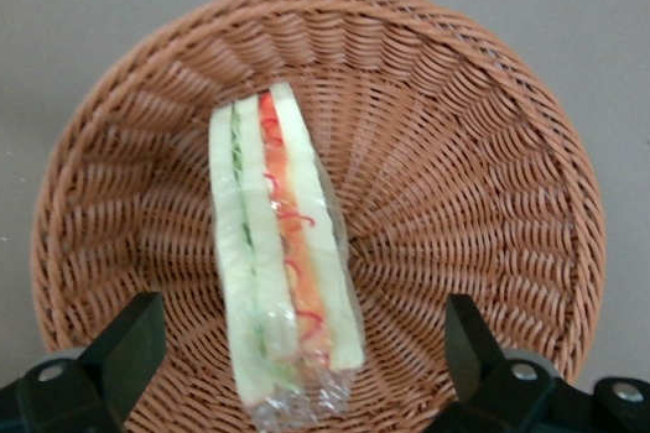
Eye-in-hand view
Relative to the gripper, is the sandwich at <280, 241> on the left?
yep
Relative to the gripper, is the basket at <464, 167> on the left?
nope
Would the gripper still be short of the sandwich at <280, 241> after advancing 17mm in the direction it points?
yep
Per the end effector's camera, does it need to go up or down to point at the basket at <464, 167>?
up
